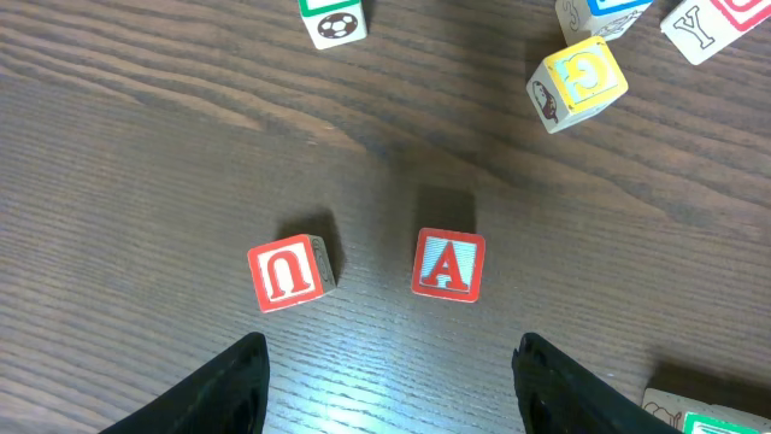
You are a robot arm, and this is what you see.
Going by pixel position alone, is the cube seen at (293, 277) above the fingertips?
Yes.

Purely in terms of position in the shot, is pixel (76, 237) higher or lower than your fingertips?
Pixel (76, 237) is higher in the shot.

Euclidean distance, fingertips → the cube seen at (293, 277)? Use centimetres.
That's about 9.4 centimetres.

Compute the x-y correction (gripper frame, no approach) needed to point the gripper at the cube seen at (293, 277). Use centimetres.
Move 4.3 centimetres left and 3.1 centimetres down.

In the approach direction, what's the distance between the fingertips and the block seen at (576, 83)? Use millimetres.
Close to 117 millimetres.

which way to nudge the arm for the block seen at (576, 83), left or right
Hmm, right.

